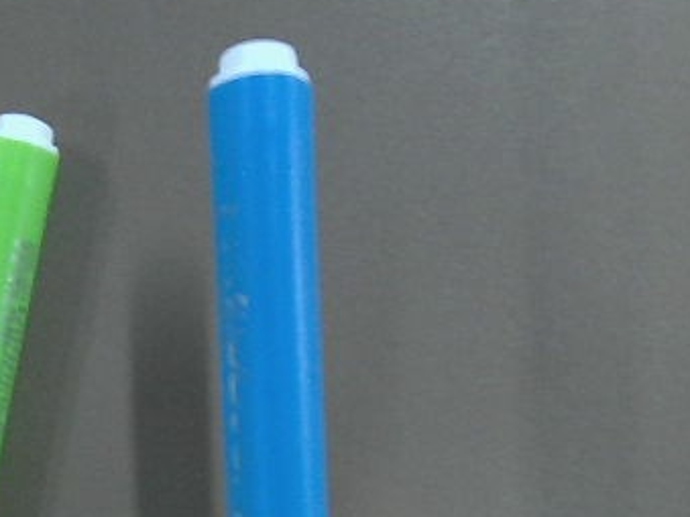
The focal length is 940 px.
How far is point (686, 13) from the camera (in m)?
0.192
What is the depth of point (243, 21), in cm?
19.6
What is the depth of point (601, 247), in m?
0.195
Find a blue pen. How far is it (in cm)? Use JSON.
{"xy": [269, 375], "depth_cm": 13.1}
